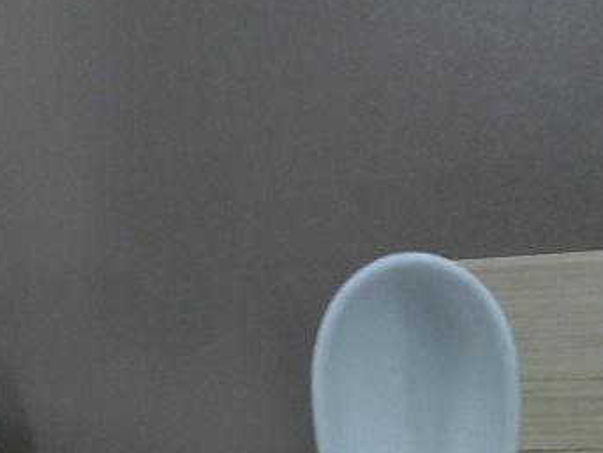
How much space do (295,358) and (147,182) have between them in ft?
0.292

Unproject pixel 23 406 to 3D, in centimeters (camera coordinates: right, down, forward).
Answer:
(-10.6, 6.9, 31.6)

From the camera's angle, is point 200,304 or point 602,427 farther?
point 200,304

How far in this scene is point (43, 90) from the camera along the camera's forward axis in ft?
1.091

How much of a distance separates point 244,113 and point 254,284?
0.065 m

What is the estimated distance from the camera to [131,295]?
1.025 feet

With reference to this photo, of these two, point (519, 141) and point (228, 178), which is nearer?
point (519, 141)

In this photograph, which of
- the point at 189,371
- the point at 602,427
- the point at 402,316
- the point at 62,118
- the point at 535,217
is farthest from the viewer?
the point at 62,118

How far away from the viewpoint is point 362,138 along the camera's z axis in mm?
301

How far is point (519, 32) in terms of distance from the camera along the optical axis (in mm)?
293

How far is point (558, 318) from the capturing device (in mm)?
260

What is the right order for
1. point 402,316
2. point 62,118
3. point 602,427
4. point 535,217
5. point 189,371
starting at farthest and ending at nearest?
point 62,118 → point 189,371 → point 535,217 → point 602,427 → point 402,316

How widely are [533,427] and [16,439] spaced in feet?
0.634

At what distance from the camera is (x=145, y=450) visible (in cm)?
30.3

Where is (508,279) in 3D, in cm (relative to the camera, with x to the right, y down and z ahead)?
(6.9, 1.7, 26.6)

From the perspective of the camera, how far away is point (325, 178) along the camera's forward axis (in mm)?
302

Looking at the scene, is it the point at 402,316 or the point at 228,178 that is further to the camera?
the point at 228,178

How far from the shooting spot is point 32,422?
1.032 ft

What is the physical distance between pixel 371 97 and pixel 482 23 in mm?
48

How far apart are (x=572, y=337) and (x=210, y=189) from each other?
0.465ft

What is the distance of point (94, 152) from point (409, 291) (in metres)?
0.192

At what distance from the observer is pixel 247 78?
0.314m

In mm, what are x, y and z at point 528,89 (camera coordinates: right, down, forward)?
(81, -49, 290)
